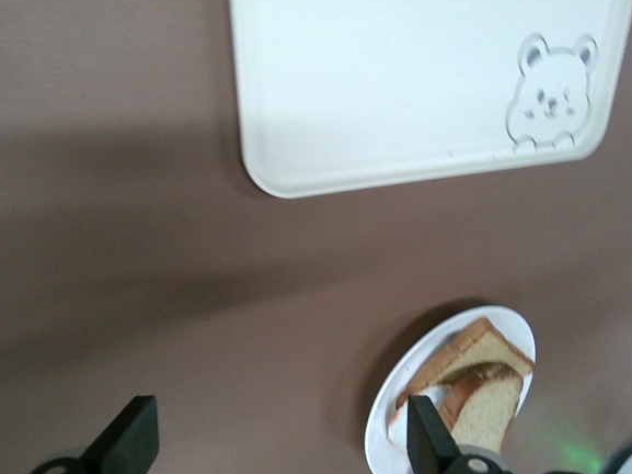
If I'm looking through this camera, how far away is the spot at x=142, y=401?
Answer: 0.141 m.
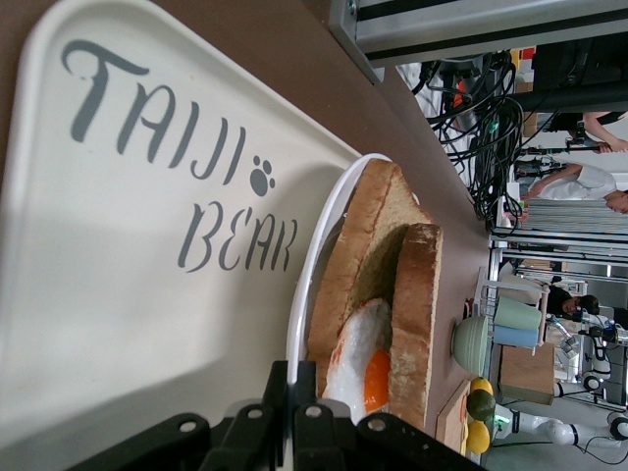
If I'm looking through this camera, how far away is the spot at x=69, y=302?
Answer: 0.113 m.
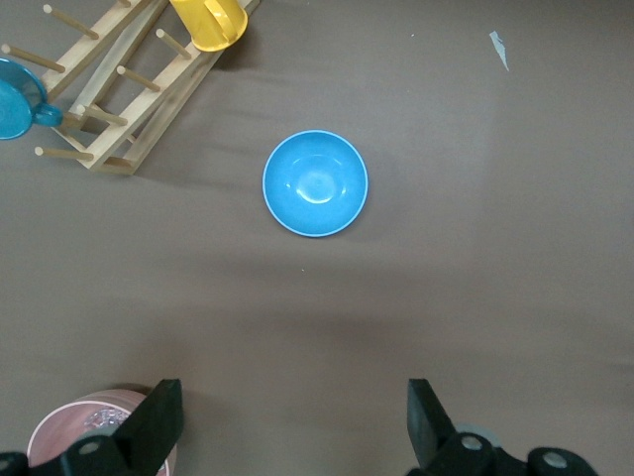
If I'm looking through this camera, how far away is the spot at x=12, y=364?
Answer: 0.604 m.
